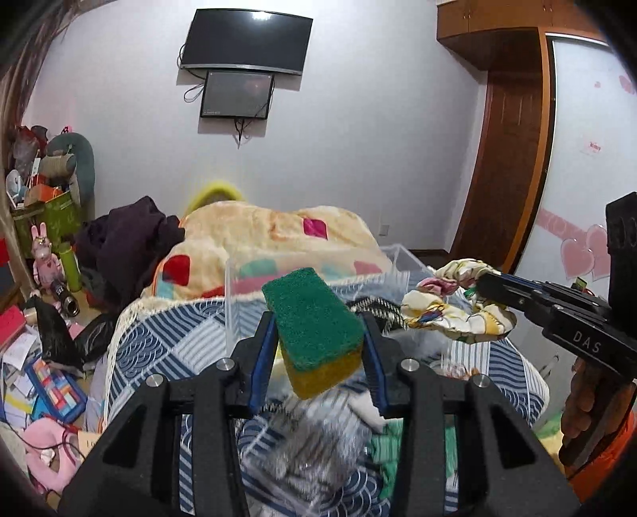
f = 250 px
Operator: So how far away from us is the spot at (184, 105) in this picture (cm)? Roughly is fine.
Robot: 107
Operator: Depth reading at the spot at (407, 137) (cm)? Roughly is fine.
Robot: 164
Operator: Which of the spot at (131, 239) or the spot at (269, 118) is the shorter distance from the camera?
Robot: spot at (131, 239)
Operator: Say the depth of the spot at (280, 77). Use cm. Roughly is fine.
Robot: 118
Operator: Is distance camera to the spot at (312, 61) smaller than 300 centimeters? (yes/no)
Robot: Yes
Operator: Estimate the camera's range to the spot at (224, 170). Use cm. Roughly is fine.
Robot: 136
